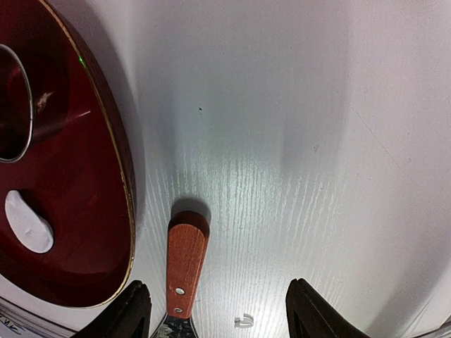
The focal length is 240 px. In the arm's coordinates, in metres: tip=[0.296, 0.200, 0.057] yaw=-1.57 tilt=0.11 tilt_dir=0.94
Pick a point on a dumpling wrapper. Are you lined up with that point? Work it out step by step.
Dumpling wrapper: at (32, 229)
Where the gripper would land: (232, 213)
Offset right in the picture ≈ -0.177 m
Offset up in the picture ≈ -0.031 m
Picture right, in the arm's axes = (cos(yaw), sin(yaw)) = (cos(-1.57), sin(-1.57)) = (0.001, -1.000)
Picture up, in the arm's axes = (-sin(yaw), cos(yaw)) = (1.000, 0.001)
Move = offset right * picture right + offset up * picture up = -0.177 * (0.001, -1.000) + (-0.031) * (1.000, 0.001) = (-0.031, 0.177) m
Goal = tip + move = (0.296, 0.200) + (-0.031, 0.177) = (0.265, 0.377) m
Length of the move = sqrt((-0.031)^2 + 0.177^2) = 0.180 m
Lined up (within 0.02 m)? 0.180 >= 0.02, so no
